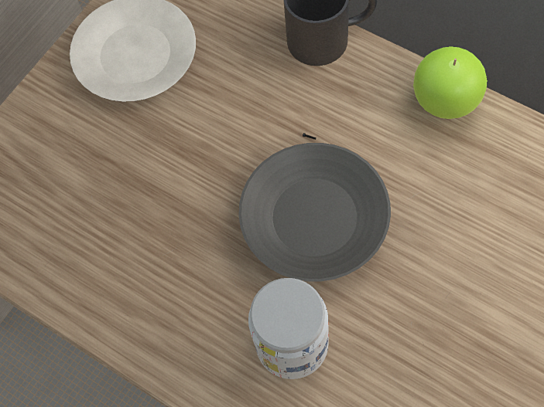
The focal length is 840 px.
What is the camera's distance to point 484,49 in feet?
4.188

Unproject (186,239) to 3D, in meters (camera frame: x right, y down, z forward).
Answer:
(-0.094, 0.040, 0.931)

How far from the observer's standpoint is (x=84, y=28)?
3.407 feet

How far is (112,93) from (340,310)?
0.375m

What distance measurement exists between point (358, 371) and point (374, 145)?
26.3cm

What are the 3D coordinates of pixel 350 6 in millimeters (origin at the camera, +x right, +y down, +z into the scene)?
(131, -327, 1385)

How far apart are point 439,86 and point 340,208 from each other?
0.563 feet

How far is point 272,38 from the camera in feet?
3.395

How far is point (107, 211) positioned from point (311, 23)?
31.3 centimetres

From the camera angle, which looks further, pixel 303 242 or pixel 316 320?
pixel 303 242

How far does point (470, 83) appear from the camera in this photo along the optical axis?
91.2 centimetres

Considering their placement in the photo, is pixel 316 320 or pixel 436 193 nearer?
pixel 316 320

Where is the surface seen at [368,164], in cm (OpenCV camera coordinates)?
(10.7, -4.3, 92.8)

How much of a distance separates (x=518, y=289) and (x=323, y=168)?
249mm

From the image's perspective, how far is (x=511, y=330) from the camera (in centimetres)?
86.6

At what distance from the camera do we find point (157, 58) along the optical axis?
1.028 metres

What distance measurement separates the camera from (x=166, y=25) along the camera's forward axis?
1042 millimetres

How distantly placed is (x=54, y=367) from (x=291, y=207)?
40.31 inches

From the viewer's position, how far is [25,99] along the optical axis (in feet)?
3.349

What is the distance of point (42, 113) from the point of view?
1011 millimetres
